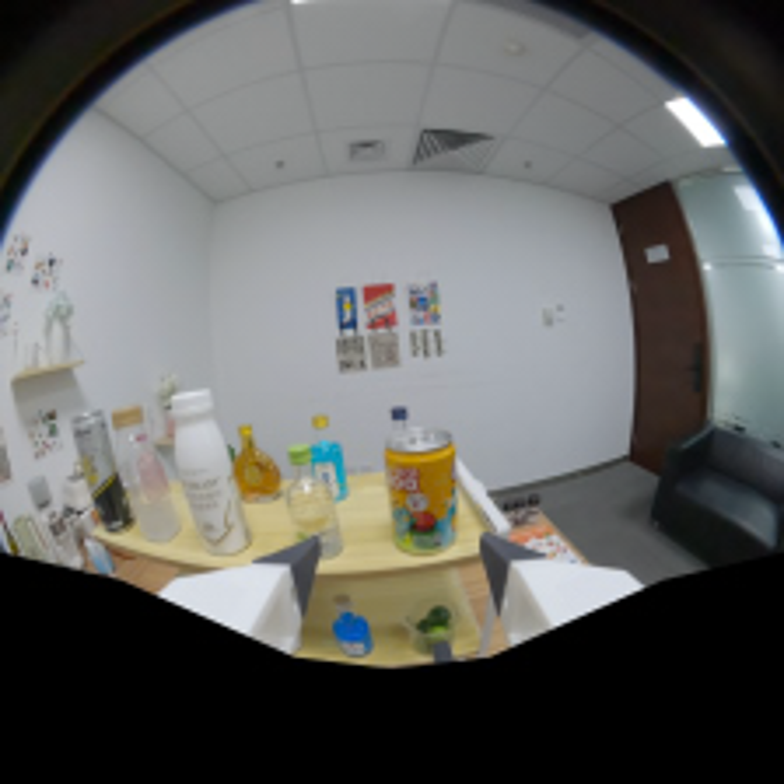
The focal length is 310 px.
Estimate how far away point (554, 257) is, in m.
2.002
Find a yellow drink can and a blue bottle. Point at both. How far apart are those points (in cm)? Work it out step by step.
Yellow drink can: at (421, 460), depth ≈ 20.9 cm
Blue bottle: at (323, 456), depth ≈ 32.2 cm
Gap across the image ≈ 9.7 cm
Depth gap = 32.2 − 20.9 = 11.3 cm
Straight-line distance = √(gap across the image² + depth gap²) = √(9.7² + 11.3²) = 14.9 cm
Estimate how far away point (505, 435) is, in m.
2.172
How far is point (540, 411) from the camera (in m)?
2.170
